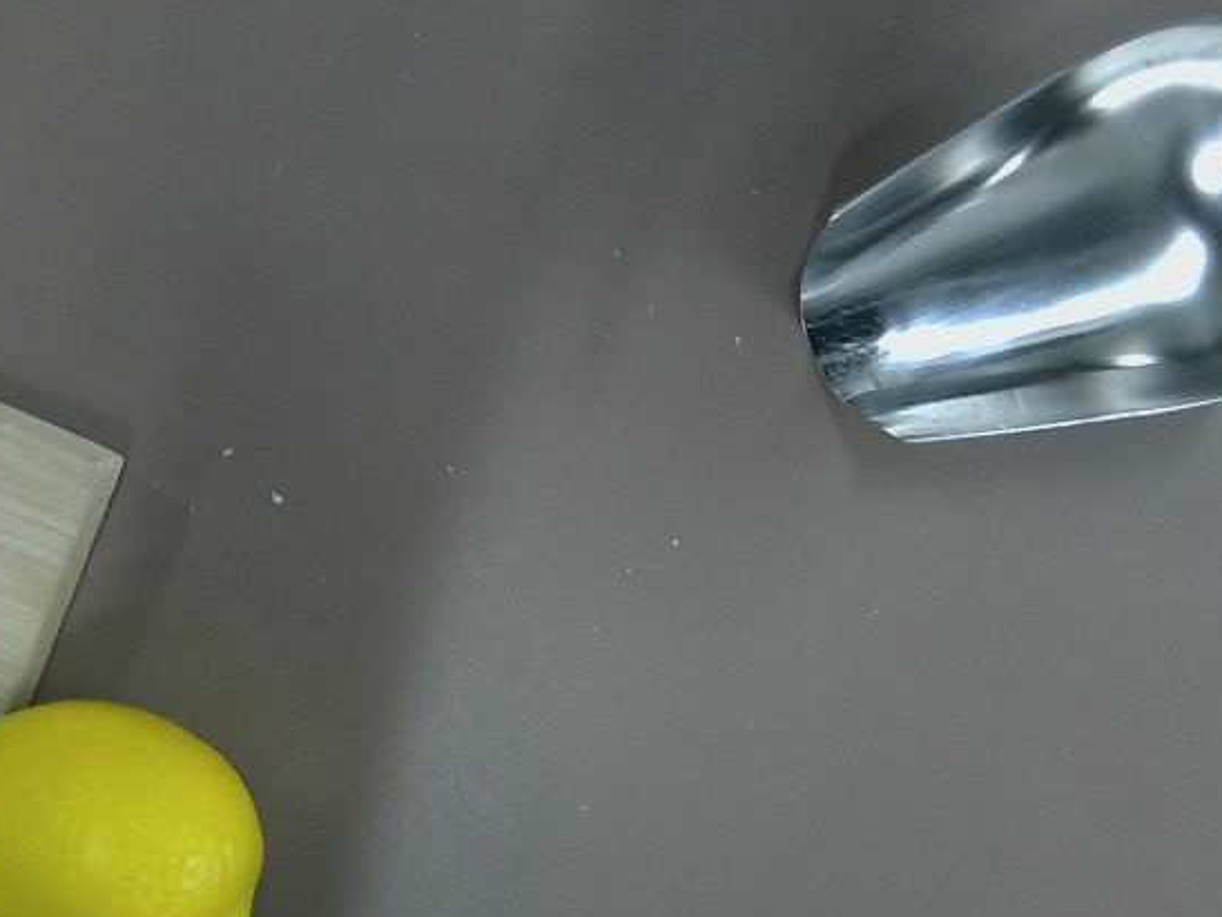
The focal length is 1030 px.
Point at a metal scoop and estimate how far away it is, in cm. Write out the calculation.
Position in the image: (1080, 288)
Edges: (1048, 80), (1092, 423)
Apparent span = sqrt((1092 - 1048)^2 + (423 - 80)^2) = 346 px
True span: about 9.2 cm
Depth = focal length * true span / apparent span = 1030 * 9.2 / 346 = 27.4 cm
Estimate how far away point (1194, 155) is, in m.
0.271
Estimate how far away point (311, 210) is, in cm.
29.8
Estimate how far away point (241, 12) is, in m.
0.292
